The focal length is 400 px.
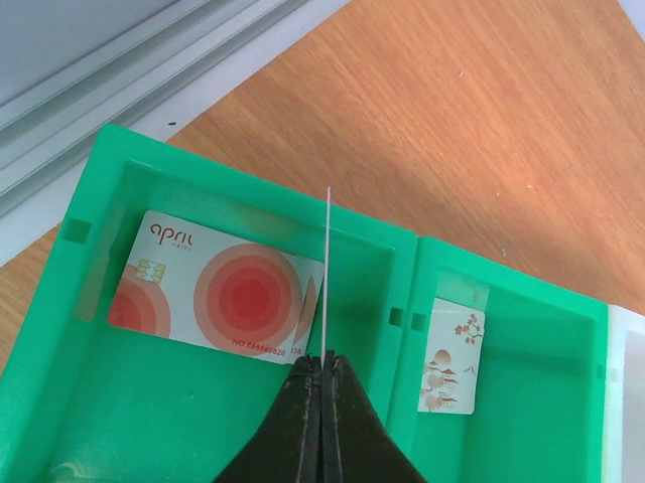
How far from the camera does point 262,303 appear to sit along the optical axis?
19.6 centimetres

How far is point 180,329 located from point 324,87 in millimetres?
164

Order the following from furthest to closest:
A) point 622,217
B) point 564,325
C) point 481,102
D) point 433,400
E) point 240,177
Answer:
point 622,217 → point 481,102 → point 433,400 → point 564,325 → point 240,177

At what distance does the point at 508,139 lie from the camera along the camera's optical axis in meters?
0.301

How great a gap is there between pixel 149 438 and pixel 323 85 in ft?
0.701

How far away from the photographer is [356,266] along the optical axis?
176 mm

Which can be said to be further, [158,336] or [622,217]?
[622,217]

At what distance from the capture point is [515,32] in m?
0.321

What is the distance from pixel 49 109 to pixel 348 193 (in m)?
0.170

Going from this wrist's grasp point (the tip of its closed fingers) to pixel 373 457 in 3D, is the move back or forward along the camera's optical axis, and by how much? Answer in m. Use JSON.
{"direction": "back", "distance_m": 0.041}

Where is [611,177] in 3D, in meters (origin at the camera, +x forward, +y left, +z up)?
(0.345, -0.258, 0.054)

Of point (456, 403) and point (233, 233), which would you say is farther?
point (456, 403)

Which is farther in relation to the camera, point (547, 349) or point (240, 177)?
point (547, 349)

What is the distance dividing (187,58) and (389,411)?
0.729ft

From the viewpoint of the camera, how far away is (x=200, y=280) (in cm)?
18.6

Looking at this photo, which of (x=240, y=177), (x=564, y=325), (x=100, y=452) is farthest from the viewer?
(x=564, y=325)

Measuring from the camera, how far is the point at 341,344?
173mm

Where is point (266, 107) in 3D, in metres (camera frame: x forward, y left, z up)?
(0.227, 0.030, 0.076)

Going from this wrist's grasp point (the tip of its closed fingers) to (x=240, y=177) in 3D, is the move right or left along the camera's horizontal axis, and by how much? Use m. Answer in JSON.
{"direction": "left", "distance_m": 0.028}

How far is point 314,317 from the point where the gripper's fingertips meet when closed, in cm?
11.0

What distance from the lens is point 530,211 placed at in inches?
11.80

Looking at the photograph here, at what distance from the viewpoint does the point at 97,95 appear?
0.713 ft

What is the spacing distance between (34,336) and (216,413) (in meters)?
0.106

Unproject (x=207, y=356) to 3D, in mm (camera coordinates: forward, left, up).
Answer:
(194, 55, -58)

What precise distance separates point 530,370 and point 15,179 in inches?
11.35

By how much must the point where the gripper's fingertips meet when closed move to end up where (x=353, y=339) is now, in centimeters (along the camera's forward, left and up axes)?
(6.9, -1.3, -0.8)

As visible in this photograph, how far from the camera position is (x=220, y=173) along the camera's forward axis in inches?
5.21
